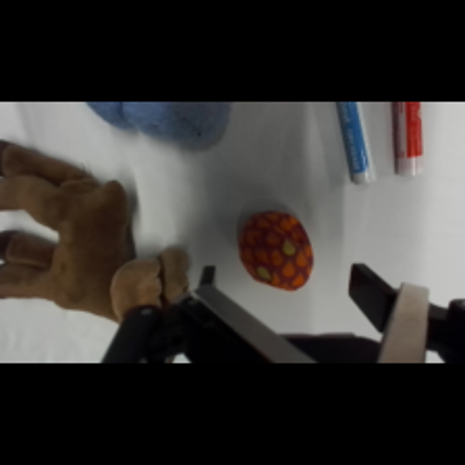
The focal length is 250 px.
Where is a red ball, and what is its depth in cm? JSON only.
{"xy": [277, 250], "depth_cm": 19.9}
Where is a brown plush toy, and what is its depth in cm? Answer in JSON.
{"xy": [73, 243], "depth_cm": 18.9}
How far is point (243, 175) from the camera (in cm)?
22.8
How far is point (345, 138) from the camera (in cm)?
21.6
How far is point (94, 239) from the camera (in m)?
0.195
